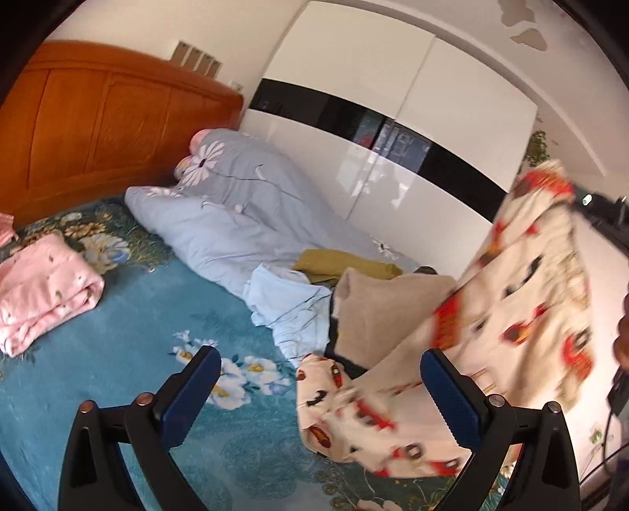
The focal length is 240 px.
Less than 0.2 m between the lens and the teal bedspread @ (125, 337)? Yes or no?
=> No.
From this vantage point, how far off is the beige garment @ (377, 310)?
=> Around 0.507 m.
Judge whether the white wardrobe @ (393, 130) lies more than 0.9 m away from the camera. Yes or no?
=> Yes.
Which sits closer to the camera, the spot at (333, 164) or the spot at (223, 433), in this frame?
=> The spot at (223, 433).
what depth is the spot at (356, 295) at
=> Around 0.530 m.
